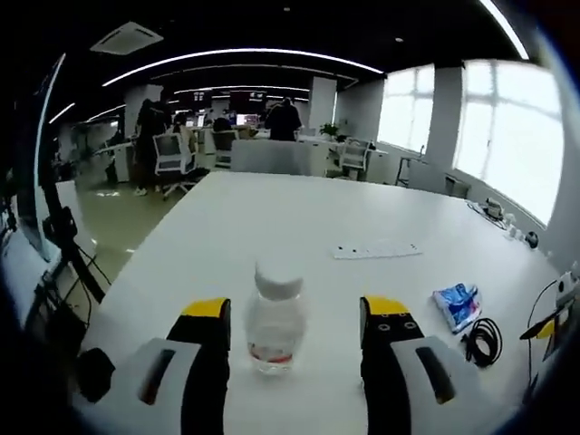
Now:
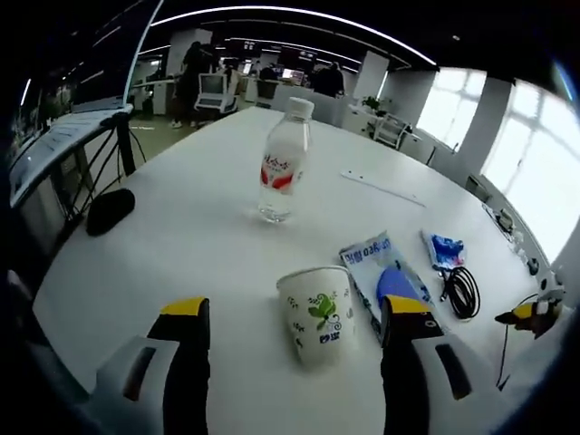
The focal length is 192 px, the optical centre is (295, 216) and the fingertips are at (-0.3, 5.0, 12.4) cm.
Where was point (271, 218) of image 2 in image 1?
[272, 369]
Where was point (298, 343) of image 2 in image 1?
out of view
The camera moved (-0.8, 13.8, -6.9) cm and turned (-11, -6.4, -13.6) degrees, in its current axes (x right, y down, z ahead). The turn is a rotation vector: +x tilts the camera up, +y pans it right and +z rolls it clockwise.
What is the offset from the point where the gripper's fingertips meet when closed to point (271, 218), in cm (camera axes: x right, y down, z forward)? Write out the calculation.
In image 1: (272, 369)
Lens distortion: too large to triangulate
Estimated depth ≈ 28.0 cm
Right of the camera = (x - centre x) · depth / focal length = (271 - 295) · 28.0 / 192 = -3.5 cm
Down from the camera = (y - centre y) · depth / focal length = (218 - 216) · 28.0 / 192 = 0.3 cm
From the fingertips = (right, down, depth) - fingertips = (-3.5, 0.3, 28.0) - (-0.3, 5.0, 12.4) = (-3.2, -4.7, 15.6) cm
Is that point where the fingertips would close? no
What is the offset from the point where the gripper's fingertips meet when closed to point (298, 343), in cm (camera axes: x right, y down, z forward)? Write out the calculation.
In image 1: out of view, so can't triangulate
Estimated depth ≈ 13.7 cm
Right of the camera ≈ 0.3 cm
Down from the camera ≈ 10.8 cm
From the fingertips = (right, down, depth) - fingertips = (0.3, 10.8, 13.7) - (-0.3, 5.0, 12.4) = (0.6, 5.8, 1.3) cm
Is that point where the fingertips would close? no
